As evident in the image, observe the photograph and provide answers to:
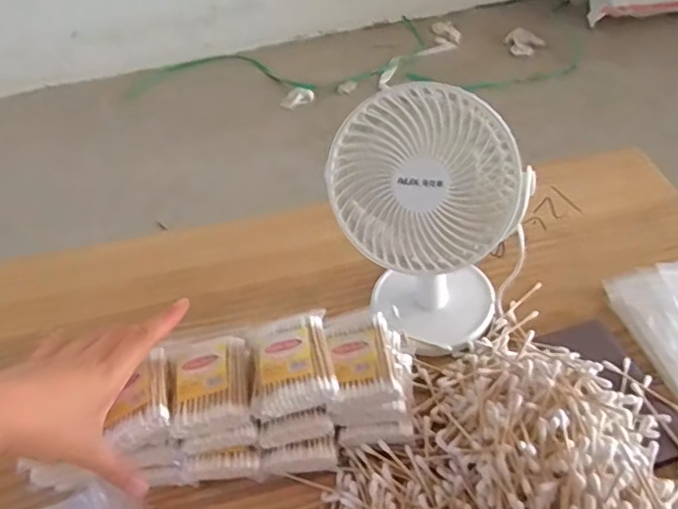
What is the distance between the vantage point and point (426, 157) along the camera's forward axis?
0.415 metres

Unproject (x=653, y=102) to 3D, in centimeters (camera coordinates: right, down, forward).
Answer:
(89.8, -43.3, 162.6)

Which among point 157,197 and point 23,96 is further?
point 23,96

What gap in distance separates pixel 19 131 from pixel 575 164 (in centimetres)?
182.4

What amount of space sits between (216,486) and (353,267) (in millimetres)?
245

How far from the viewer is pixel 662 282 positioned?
508mm

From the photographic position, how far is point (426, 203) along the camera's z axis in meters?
0.424

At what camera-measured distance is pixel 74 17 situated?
185.5 centimetres

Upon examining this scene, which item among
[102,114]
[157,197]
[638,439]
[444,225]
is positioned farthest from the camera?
[102,114]

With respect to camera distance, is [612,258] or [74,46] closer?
[612,258]

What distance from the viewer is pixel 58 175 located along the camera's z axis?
174.4 cm

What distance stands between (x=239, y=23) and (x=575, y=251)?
1692mm

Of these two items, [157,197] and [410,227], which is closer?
[410,227]

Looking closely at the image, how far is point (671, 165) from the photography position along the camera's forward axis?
1.406m

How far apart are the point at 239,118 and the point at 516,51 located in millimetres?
884

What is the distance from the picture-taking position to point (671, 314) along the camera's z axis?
0.491 metres

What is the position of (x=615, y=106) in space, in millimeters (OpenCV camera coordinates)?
(786, -420, 1624)

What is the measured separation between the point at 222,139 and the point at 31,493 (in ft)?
4.283

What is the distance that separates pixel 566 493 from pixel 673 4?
80.29 inches

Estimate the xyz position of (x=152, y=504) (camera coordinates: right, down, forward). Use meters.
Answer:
(-0.143, 0.191, 0.451)

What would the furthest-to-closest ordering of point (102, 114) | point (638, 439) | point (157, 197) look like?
point (102, 114), point (157, 197), point (638, 439)

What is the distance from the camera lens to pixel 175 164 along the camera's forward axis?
5.442 feet

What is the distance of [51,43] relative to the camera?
1.910 metres
